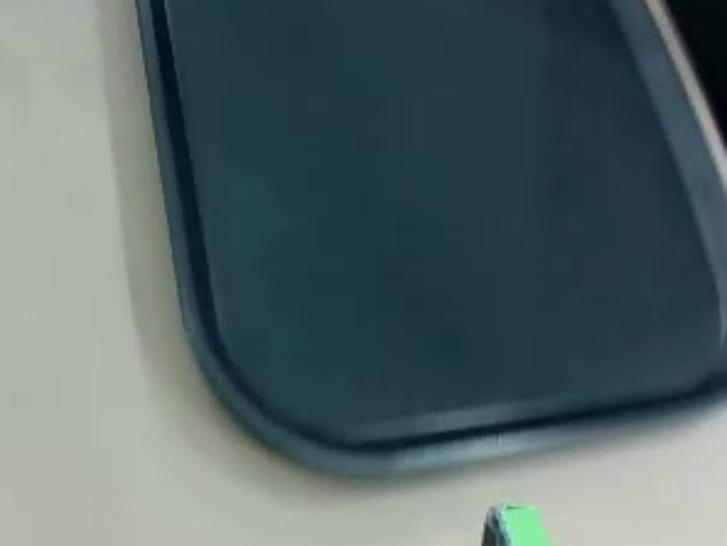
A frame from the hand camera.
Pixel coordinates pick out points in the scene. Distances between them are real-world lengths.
The distance separating the spot at <475, 360> and the spot at <401, 220> is roughly 5.8 centimeters.
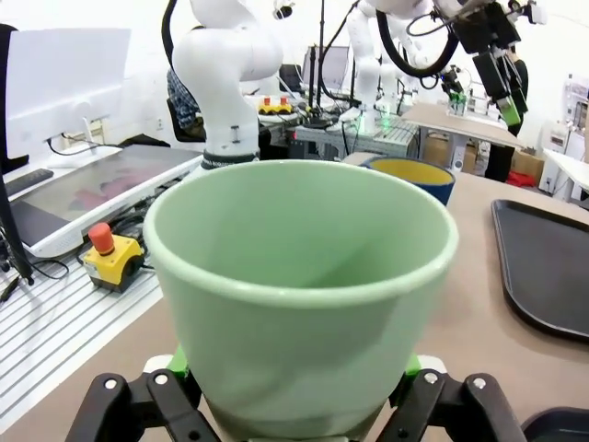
The distance separating the spot at <113, 285> and the spot at <125, 354> is roughly 30.3 centimeters.
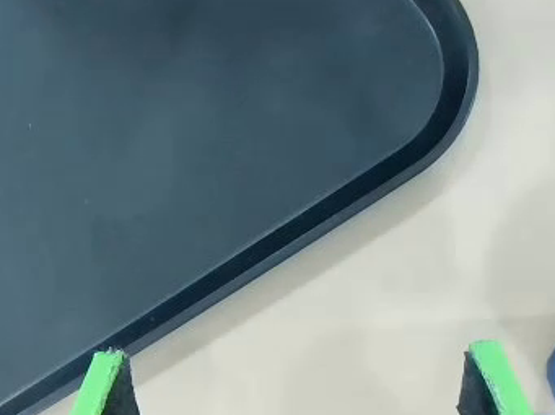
The distance separating the spot at <352, 57> and the spot at <396, 244> is roughly 8.6 centimeters.
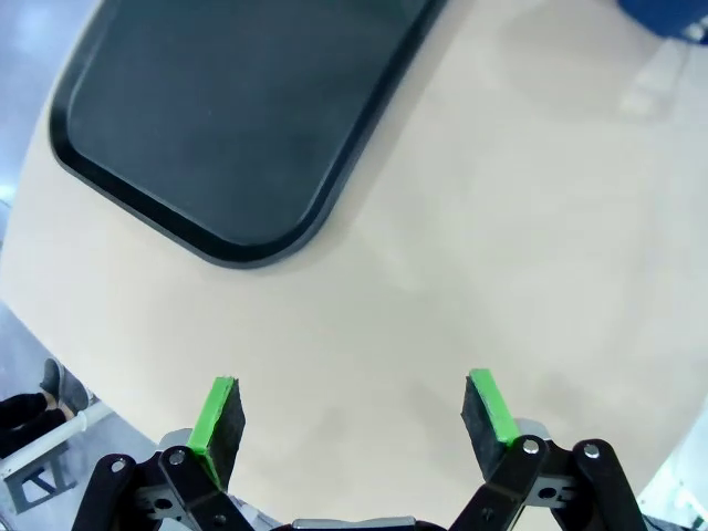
The distance separating the spot at <127, 366> and the spot at <301, 437> is roughly 14.5 centimeters.
